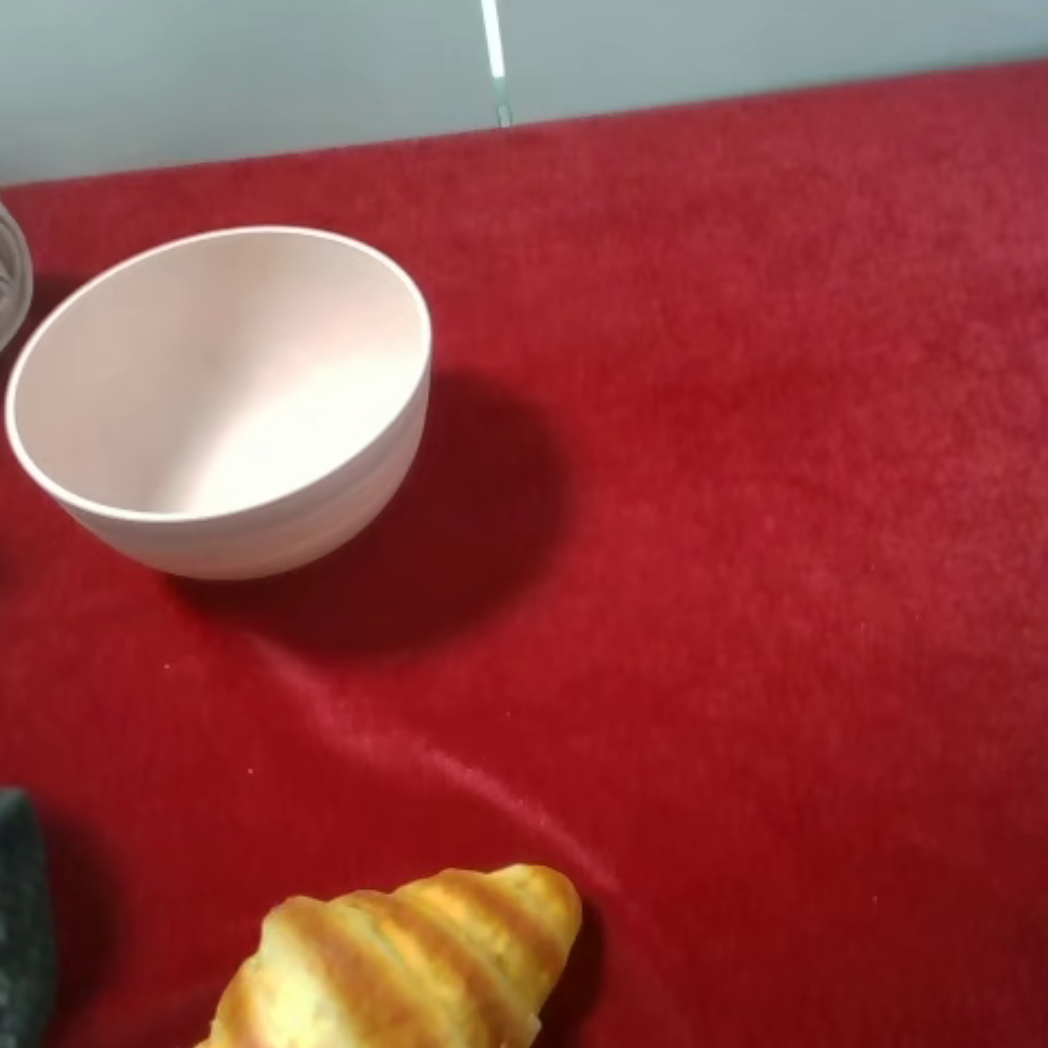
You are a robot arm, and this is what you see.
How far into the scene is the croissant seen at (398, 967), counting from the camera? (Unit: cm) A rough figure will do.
about 34 cm

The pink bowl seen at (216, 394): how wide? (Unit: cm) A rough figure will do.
about 15 cm

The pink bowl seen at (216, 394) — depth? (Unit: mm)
about 540 mm

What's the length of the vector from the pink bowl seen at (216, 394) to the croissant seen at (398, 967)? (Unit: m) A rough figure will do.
about 0.27 m

